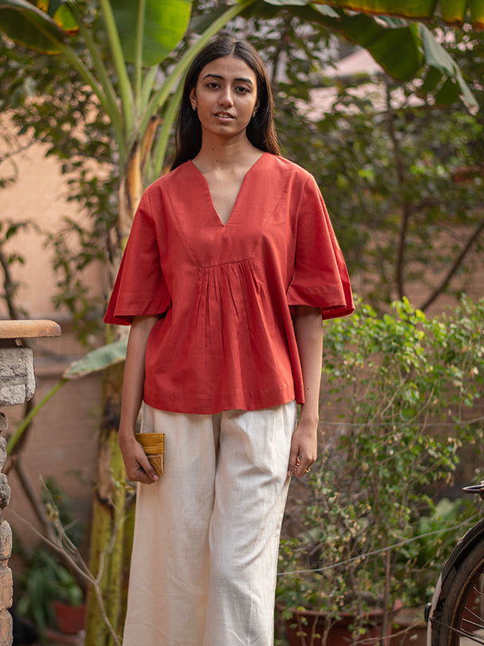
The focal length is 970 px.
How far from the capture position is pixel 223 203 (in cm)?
266

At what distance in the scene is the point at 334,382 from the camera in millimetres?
4354

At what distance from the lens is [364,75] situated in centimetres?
709

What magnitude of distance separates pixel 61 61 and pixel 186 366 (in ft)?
11.5

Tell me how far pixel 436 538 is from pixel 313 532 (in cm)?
64

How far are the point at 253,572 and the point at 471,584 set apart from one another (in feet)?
2.06

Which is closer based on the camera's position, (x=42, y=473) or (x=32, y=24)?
(x=32, y=24)

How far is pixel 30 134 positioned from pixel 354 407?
4857 mm

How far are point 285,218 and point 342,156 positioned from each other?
13.5ft

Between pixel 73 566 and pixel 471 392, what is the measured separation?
200cm

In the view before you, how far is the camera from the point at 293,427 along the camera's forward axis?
263 centimetres

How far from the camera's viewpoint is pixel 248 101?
2675mm

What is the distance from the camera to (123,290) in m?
2.74

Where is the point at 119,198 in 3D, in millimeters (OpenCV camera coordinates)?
(-516, -524, 4107)

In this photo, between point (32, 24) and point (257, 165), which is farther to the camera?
point (32, 24)

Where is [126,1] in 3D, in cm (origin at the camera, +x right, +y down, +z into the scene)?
(-49, -134, 412)

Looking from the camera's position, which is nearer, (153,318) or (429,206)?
(153,318)

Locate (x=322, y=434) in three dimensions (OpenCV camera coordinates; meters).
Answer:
(0.36, 0.49, 4.28)

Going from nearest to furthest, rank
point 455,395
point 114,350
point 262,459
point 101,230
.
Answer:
point 262,459 < point 114,350 < point 455,395 < point 101,230

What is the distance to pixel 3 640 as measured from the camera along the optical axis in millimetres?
2538

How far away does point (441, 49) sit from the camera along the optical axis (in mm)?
4725

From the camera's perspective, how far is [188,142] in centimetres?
283

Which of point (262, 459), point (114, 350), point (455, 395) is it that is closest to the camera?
point (262, 459)
